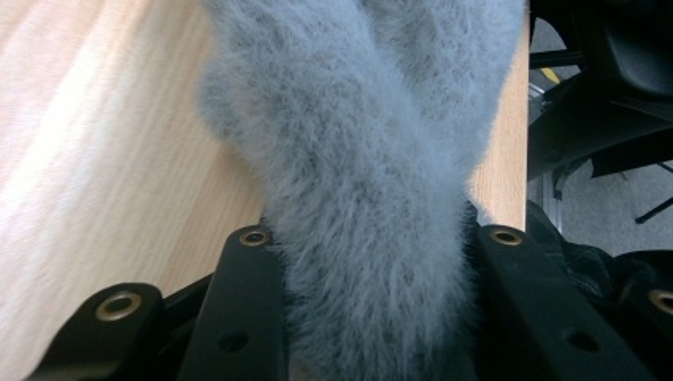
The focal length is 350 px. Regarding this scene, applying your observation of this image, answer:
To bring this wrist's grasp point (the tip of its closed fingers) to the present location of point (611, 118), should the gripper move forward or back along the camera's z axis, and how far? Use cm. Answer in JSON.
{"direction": "forward", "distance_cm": 17.9}

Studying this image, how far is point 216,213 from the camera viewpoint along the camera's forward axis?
0.128 meters

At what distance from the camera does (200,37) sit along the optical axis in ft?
0.476

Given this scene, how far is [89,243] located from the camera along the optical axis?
111 mm

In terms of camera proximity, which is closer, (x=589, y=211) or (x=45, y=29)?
(x=45, y=29)

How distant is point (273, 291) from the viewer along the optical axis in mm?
63

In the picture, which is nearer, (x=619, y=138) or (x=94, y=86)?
(x=94, y=86)

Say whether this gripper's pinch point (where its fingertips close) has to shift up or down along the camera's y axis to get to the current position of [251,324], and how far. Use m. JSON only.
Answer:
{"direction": "down", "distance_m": 0.019}

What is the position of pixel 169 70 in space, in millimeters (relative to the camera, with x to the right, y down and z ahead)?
(-67, -48, 136)

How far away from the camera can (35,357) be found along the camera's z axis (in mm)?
99

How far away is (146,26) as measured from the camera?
13.8cm

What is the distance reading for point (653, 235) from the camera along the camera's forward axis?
4.392 ft

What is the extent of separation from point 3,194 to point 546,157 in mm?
414

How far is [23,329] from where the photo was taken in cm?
10.0

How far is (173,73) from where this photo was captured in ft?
0.448

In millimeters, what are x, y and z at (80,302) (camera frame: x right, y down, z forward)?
(-80, 35, 106)

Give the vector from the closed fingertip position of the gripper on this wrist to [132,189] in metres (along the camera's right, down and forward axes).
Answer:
(-0.081, -0.002, 0.008)

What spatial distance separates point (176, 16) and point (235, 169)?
0.232 ft

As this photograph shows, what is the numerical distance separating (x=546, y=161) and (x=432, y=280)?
0.362 meters

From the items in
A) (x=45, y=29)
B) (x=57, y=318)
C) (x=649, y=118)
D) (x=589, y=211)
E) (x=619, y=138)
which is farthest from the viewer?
(x=589, y=211)

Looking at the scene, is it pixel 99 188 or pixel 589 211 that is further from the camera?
pixel 589 211

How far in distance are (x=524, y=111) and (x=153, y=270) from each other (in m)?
0.216

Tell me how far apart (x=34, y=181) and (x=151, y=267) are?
4.6 cm

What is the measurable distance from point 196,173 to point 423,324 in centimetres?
9.9

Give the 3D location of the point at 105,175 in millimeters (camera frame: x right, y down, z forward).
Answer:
(-80, -5, 118)

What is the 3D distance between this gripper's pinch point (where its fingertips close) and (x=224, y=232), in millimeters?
55

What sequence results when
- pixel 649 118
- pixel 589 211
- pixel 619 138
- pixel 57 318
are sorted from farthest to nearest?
pixel 589 211, pixel 619 138, pixel 649 118, pixel 57 318
